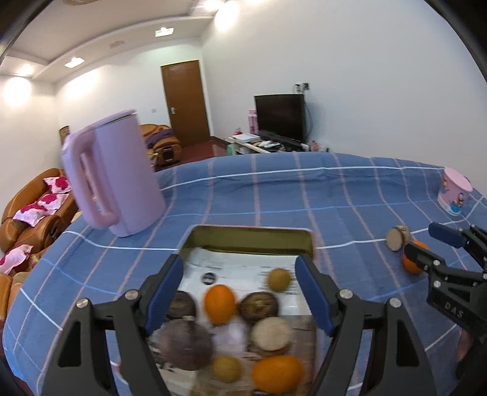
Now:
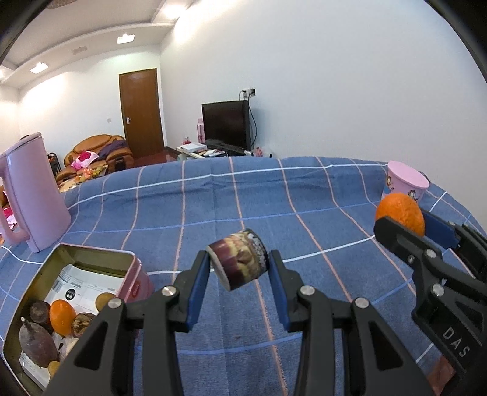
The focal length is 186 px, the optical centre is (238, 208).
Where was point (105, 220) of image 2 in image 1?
[219, 203]
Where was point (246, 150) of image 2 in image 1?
[302, 143]
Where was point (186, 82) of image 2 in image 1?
[233, 74]
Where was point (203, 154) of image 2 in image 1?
[258, 145]
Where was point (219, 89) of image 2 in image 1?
[271, 81]
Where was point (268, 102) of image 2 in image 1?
[322, 97]
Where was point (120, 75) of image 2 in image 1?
[162, 67]
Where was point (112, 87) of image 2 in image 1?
[154, 79]
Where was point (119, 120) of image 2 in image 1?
[164, 110]
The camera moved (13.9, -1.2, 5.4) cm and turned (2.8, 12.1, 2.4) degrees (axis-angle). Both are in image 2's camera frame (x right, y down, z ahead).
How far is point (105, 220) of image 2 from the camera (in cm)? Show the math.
In image 1: (219, 203)
Lens distortion: too large to triangulate
Estimated depth ≈ 28.1 cm
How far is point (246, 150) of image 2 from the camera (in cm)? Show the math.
In image 1: (302, 143)
Lens distortion: too large to triangulate
Estimated depth ≈ 146.4 cm
